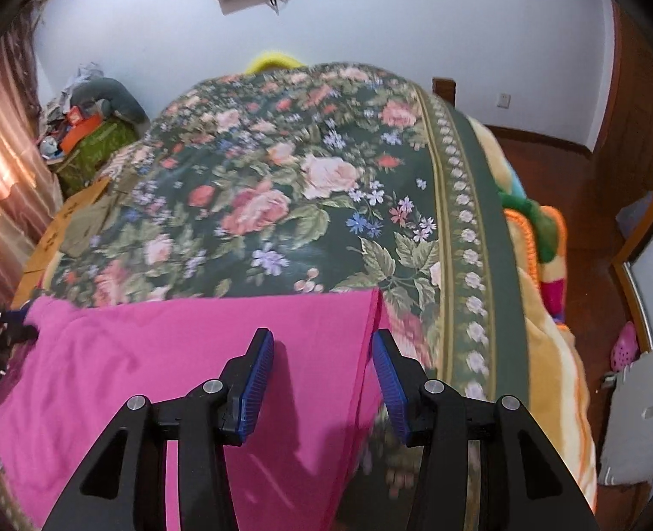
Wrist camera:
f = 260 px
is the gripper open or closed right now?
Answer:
The gripper is open.
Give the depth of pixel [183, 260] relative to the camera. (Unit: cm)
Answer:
Measured from the camera, pixel [183, 260] is 21.2 centimetres away.
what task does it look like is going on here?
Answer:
It looks like a cloth on a bed is being handled, maybe folded or spread out.
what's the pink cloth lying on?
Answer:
the floral bedspread
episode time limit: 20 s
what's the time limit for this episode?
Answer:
The episode time limit is 20 s.
